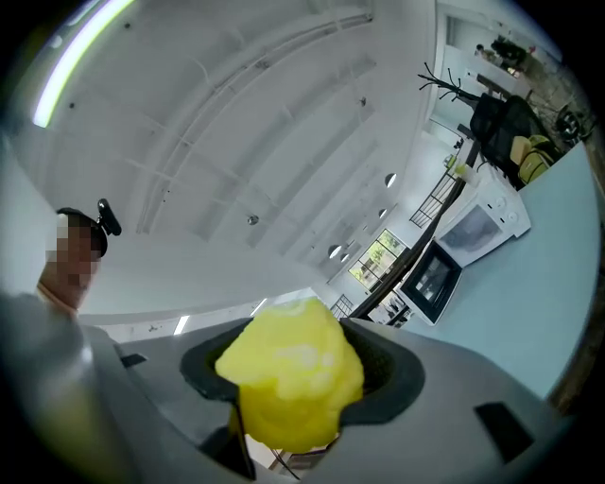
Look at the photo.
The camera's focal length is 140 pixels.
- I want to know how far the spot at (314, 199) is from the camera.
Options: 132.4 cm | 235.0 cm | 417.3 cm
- 417.3 cm
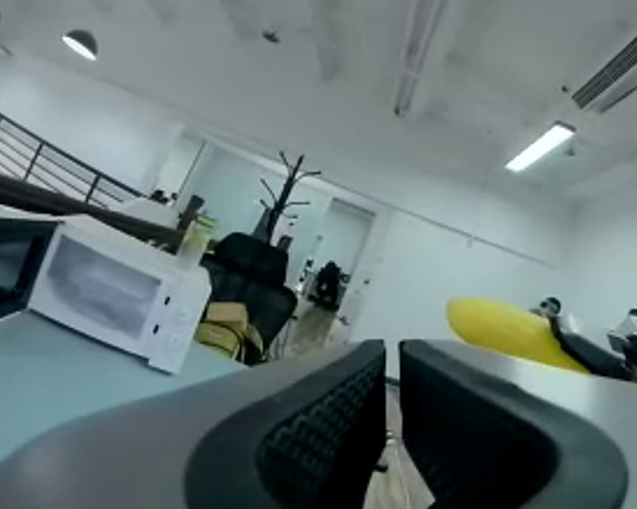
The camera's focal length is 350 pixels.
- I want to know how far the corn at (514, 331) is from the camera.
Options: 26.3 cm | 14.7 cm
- 26.3 cm
